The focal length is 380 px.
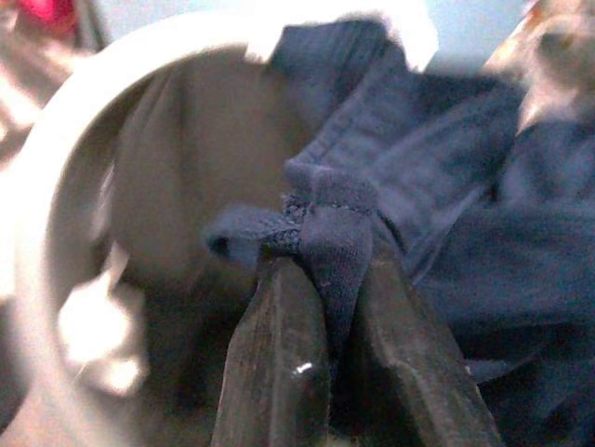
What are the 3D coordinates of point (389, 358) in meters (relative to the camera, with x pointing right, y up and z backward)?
(0.012, -0.019, -0.053)

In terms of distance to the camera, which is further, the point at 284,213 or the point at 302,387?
the point at 284,213

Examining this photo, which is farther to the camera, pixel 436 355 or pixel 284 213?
pixel 284 213

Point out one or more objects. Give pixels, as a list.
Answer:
- white scrap (396,19)
- basket (42,167)

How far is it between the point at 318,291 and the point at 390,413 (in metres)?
0.02

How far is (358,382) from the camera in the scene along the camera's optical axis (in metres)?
0.06

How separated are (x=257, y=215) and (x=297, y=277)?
0.02 metres

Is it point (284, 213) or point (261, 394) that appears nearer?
point (261, 394)

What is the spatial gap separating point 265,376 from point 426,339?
24 millimetres

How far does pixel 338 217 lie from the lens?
0.212 ft

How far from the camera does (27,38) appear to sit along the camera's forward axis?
85.0 cm

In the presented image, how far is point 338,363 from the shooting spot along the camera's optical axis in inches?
2.63

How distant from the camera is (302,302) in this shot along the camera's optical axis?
0.183 feet

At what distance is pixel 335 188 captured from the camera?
0.07m

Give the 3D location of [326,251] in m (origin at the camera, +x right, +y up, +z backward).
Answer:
(0.004, -0.005, -0.063)

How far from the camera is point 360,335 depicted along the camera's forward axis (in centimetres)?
6.1

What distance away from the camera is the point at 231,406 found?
5.1cm
